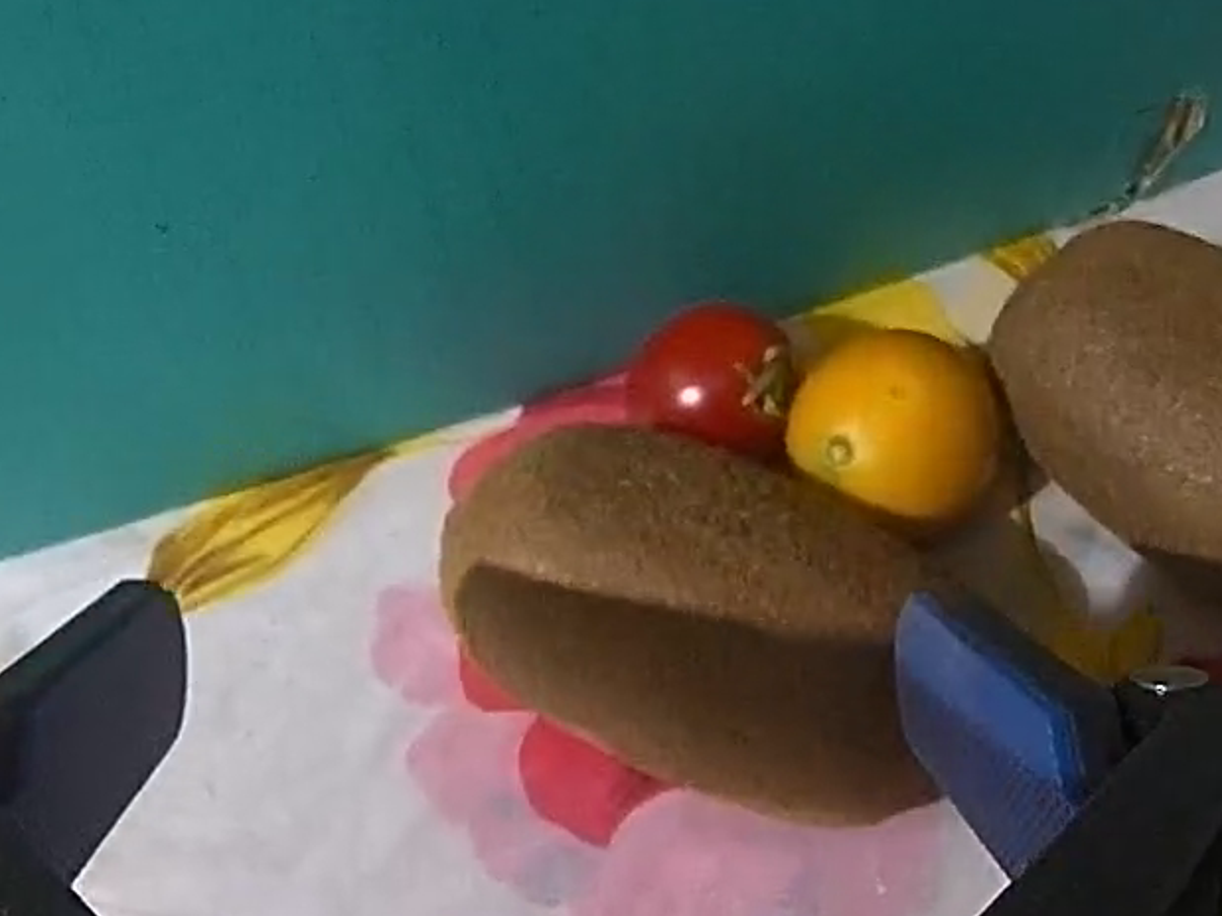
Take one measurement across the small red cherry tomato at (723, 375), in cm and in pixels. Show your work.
True size ≈ 2.3 cm
Edges: (640, 350), (785, 395)
Size in pixels = √((785 − 640)² + (395 − 350)²) = 152 px
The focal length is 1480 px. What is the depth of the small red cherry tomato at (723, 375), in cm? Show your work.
Distance = focal length × true size / size in pixels = 1480 × 2.3 / 152 = 22.4 cm
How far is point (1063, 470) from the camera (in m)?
0.20
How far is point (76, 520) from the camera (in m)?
0.23
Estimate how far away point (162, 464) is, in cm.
23.0
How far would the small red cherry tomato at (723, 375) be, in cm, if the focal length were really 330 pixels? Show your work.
Distance = focal length × true size / size in pixels = 330 × 2.3 / 152 = 5.0 cm
